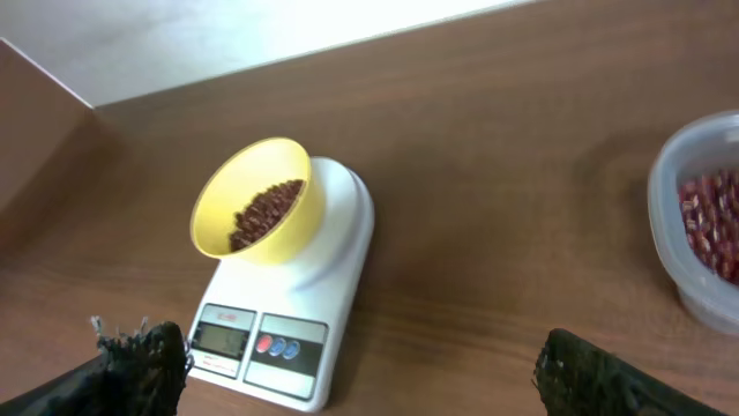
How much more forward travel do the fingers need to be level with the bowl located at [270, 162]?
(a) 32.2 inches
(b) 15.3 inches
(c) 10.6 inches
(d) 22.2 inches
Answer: c
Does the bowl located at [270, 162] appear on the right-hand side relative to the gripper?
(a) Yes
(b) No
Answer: b
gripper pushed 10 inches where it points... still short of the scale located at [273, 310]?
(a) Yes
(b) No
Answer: b
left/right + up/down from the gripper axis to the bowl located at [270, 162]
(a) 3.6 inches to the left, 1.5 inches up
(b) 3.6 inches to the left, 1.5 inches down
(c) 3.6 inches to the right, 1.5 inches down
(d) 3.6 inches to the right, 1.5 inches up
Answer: b
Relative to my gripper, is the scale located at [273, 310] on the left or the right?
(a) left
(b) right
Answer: a
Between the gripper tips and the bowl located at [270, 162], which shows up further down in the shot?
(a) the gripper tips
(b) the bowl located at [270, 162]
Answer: a
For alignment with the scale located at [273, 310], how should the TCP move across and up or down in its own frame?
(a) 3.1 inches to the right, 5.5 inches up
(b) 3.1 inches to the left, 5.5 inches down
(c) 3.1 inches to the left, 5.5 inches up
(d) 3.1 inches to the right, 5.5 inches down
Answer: b
